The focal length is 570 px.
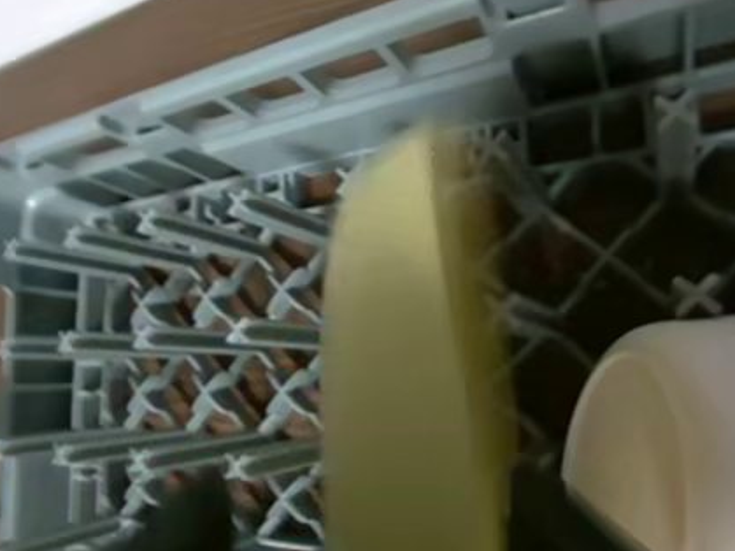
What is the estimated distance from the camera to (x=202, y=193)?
1.103ft

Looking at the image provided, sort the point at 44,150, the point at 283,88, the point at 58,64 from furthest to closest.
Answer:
the point at 58,64, the point at 44,150, the point at 283,88

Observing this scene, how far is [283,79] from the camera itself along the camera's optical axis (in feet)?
0.780

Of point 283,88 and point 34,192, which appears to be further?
point 34,192

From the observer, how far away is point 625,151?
238 mm

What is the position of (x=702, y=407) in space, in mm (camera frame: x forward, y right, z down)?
(125, 74, 29)

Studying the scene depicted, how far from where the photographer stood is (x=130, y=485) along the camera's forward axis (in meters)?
0.338

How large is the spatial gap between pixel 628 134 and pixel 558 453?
0.440 ft

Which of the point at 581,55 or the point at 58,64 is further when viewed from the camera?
the point at 58,64

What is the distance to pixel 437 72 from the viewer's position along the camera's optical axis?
232mm

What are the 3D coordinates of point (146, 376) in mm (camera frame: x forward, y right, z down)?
(342, -135, 61)

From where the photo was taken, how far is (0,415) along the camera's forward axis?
1.086 feet

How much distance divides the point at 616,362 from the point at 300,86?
0.539ft

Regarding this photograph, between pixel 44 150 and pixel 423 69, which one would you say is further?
pixel 44 150

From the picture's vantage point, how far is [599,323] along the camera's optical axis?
9.20 inches

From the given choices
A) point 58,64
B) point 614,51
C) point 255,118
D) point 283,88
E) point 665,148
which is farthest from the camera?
point 58,64

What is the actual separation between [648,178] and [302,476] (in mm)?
209

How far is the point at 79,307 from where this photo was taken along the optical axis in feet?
1.230

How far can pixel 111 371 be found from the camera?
14.10 inches

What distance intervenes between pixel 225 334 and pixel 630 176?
0.716 ft

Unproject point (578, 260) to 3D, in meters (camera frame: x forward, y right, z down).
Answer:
(0.241, 0.088, -0.006)

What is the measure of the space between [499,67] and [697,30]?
7.1 centimetres

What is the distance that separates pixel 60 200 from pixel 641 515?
356 mm
